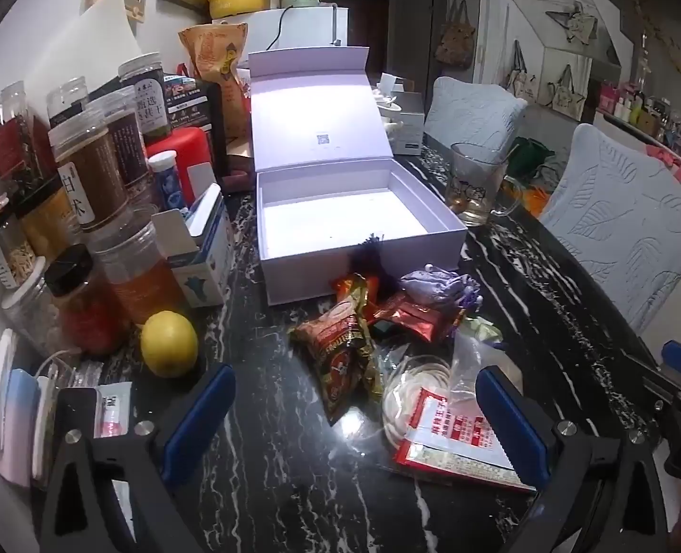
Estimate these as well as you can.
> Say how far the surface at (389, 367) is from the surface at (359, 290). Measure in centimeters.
Around 7.2 cm
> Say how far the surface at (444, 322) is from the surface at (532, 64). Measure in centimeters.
Around 248.5 cm
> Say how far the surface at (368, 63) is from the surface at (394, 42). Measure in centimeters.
Around 48.6 cm
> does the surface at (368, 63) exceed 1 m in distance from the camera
Yes
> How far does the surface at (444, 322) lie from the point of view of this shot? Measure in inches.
Around 9.2 in
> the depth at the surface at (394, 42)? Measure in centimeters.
Around 285.3 cm
